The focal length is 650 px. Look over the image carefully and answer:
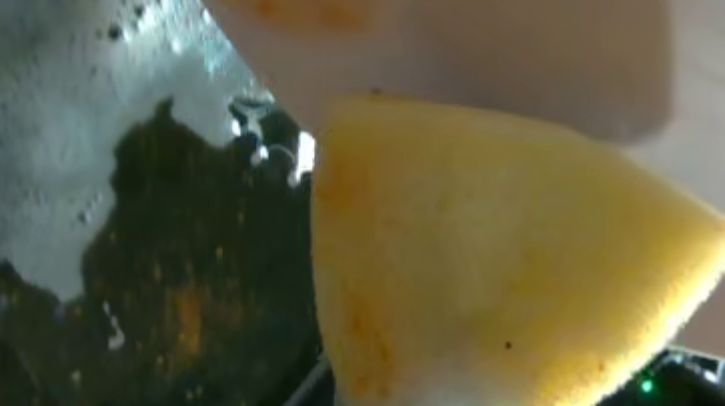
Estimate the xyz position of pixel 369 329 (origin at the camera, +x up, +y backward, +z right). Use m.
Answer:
(-0.015, -0.076, 0.001)

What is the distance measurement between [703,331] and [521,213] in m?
0.097

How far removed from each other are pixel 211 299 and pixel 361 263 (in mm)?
83

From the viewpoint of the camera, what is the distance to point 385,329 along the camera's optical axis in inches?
2.99

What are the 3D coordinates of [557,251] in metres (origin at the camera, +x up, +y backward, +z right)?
(-0.006, -0.079, 0.024)

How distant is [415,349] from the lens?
0.075m

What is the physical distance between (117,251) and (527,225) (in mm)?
87

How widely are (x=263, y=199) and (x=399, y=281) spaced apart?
0.080 m

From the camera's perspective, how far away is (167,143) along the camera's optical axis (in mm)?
131

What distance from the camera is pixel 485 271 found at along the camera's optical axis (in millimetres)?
78

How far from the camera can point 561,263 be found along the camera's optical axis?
0.079 meters

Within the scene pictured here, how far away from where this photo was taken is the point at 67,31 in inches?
4.41

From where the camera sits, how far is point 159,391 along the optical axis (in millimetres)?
153

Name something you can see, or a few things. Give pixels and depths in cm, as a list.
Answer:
- yellow sponge (489, 289): 7.8 cm

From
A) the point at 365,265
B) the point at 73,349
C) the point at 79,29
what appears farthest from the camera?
the point at 73,349

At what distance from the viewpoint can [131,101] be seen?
123mm

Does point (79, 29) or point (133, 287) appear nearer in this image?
point (79, 29)

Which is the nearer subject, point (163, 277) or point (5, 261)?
point (5, 261)
